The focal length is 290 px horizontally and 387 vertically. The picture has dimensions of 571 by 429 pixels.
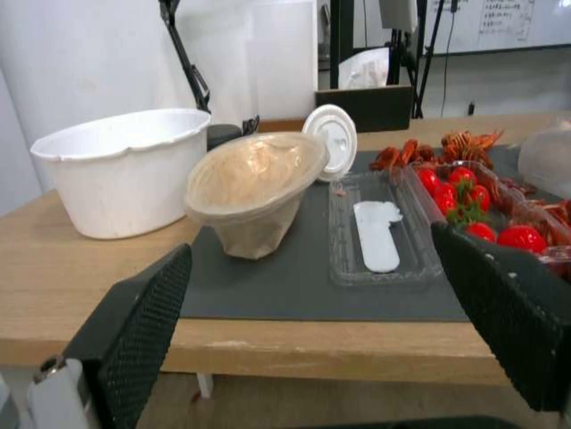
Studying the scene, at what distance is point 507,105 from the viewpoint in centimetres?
265.4

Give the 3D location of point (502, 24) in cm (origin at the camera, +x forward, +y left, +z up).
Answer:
(225.6, -171.8, 113.3)

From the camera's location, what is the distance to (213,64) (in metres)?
0.81

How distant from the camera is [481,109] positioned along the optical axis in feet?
8.81

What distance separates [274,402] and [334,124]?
0.89 m

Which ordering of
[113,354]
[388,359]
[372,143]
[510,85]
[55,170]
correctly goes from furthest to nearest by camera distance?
[510,85] → [372,143] → [55,170] → [388,359] → [113,354]

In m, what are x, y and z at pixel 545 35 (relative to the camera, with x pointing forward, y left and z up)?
(2.279, -2.071, 1.078)

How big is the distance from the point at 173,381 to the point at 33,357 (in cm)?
104.5

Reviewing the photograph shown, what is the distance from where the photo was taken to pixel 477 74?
2.59 m

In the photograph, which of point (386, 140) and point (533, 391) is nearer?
point (533, 391)

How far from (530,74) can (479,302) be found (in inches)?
134.70

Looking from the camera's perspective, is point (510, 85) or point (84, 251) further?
point (510, 85)

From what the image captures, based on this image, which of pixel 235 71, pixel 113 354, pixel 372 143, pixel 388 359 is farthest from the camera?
pixel 235 71

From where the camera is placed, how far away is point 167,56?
0.81 m

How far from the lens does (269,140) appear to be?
1.391 feet

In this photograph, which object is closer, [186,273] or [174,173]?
[186,273]

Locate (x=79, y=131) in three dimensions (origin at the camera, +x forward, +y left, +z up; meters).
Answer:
(0.456, 0.323, 0.102)

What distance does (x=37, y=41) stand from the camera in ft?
2.74

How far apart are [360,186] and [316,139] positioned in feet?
0.31

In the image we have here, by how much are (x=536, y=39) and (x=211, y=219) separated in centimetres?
309.5

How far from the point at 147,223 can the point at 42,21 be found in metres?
0.79

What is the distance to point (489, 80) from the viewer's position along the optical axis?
2602 millimetres

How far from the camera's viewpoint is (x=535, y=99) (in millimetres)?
2636
